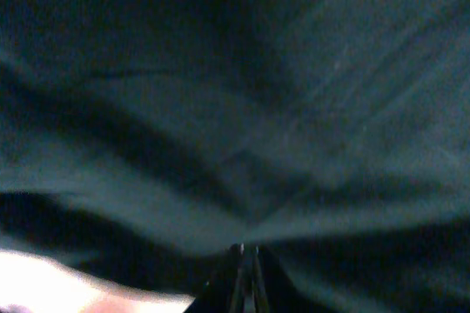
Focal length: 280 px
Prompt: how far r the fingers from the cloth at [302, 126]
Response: 3.1 in

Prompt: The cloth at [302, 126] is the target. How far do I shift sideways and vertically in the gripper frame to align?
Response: right 1.1 in, up 0.9 in

